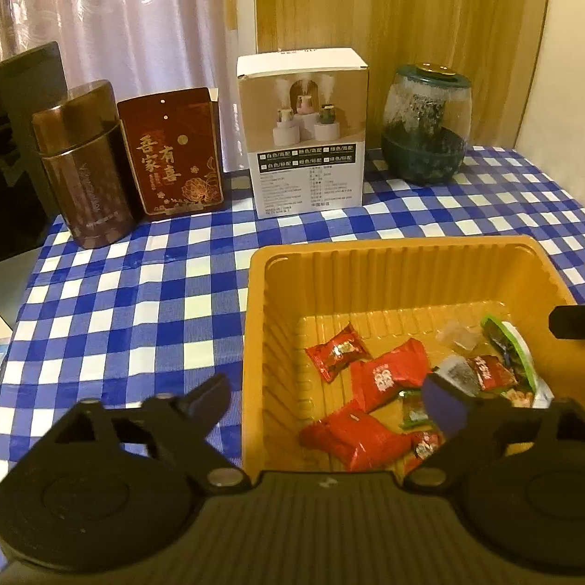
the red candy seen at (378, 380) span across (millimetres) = 31
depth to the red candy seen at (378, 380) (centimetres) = 24.5
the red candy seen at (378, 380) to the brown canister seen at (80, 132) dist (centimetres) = 39.2
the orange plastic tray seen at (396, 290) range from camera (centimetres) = 31.3
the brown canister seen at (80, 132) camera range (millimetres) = 277
